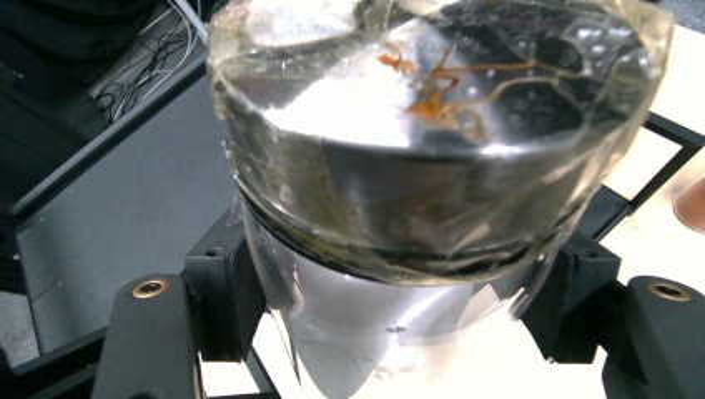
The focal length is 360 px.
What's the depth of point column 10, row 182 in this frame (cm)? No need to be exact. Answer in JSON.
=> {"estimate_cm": 124}
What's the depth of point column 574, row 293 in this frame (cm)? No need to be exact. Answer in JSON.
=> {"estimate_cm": 7}
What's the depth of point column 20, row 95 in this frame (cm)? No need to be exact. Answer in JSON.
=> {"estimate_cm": 115}
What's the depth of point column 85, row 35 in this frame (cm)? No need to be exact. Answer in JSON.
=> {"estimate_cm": 157}
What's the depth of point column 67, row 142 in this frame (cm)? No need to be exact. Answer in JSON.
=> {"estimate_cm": 129}
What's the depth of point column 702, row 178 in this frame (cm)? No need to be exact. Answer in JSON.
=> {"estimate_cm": 41}
